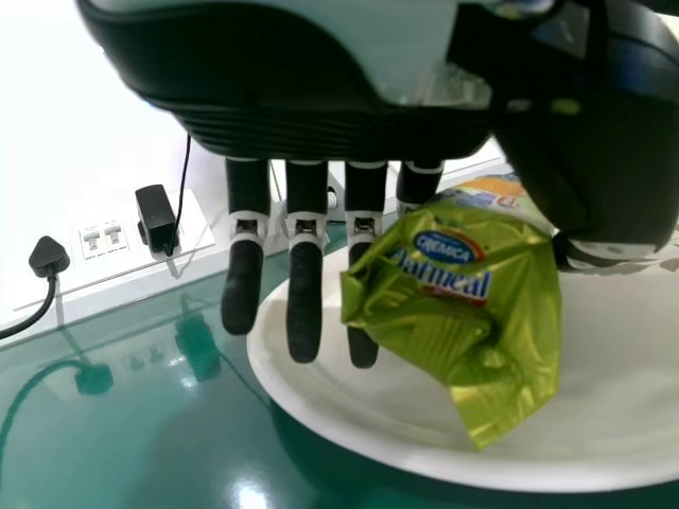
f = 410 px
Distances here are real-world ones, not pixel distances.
distance pixel (79,147) to pixel (64,173): 1.4 in.
distance pixel (47,64) to pixel (18,89): 1.8 in.
distance pixel (158,199) to pixel (22,318): 6.9 in.
more distant: pixel (47,64) or pixel (22,318): Pixel (47,64).
pixel (64,173) range from camera: 15.7 in.
pixel (158,199) depth: 14.3 in.
pixel (126,247) observed depth: 14.7 in.
